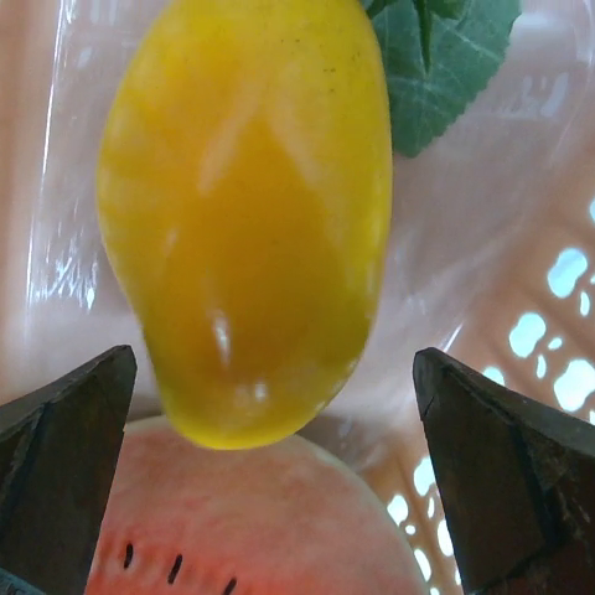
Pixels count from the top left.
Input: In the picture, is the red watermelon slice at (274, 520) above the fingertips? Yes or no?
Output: No
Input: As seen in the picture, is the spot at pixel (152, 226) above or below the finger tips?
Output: Above
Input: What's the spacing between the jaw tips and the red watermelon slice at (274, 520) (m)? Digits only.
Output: 0.055
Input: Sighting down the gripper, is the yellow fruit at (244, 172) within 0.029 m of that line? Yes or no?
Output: No
